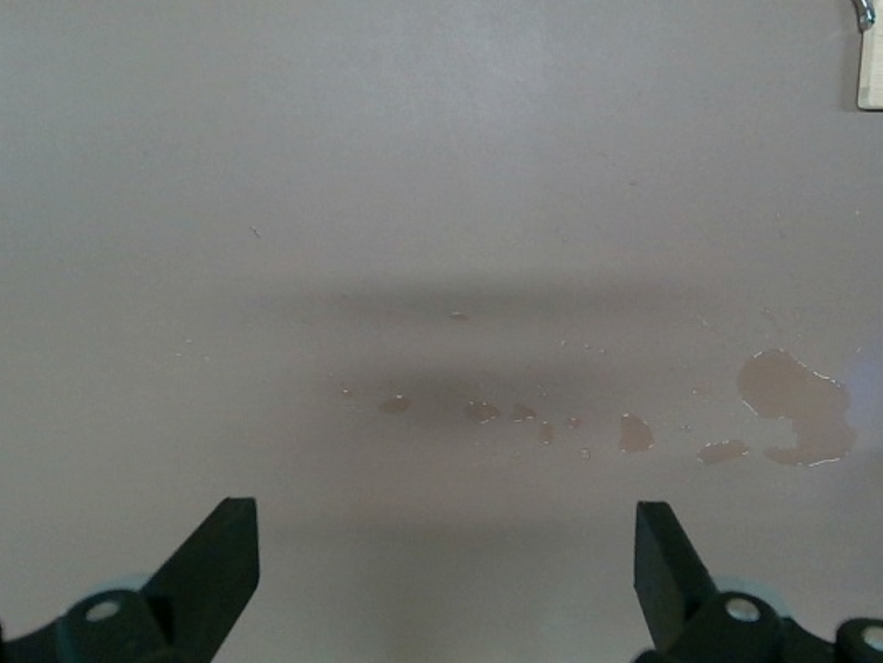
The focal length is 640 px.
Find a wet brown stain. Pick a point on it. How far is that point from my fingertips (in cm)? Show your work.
Where the fingertips would meet: pixel (449, 515), depth ≈ 16.4 cm
Wet brown stain: pixel (779, 386), depth ≈ 55.0 cm
Ahead = object depth − fingertip depth = 55.0 − 16.4 = 38.6 cm
Right of the fingertips ≈ 26.0 cm
Down from the fingertips ≈ 3.5 cm
Total distance = √(ahead² + right² + down²) = √(38.6² + 26.0² + 3.5²) = 46.7 cm
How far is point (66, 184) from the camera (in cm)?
51.4
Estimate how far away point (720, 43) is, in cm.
49.8
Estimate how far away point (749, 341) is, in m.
0.542
